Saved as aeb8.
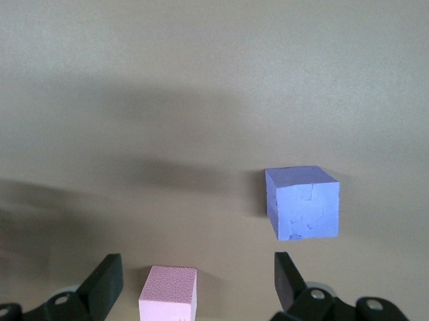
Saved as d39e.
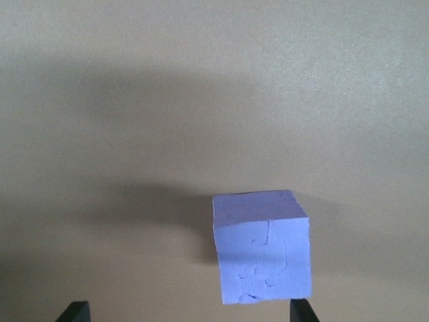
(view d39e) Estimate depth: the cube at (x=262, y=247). 8.6 inches
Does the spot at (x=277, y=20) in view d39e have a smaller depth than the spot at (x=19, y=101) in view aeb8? yes
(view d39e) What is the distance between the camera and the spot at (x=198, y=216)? 10.8 inches
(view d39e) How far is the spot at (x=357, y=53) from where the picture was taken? 9.5 inches
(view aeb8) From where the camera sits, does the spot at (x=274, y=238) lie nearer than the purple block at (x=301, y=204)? no
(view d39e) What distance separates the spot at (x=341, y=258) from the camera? 10.9 inches
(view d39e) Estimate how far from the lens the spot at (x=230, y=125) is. 10.1 inches
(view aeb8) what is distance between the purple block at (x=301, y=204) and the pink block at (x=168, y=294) 7.3 inches
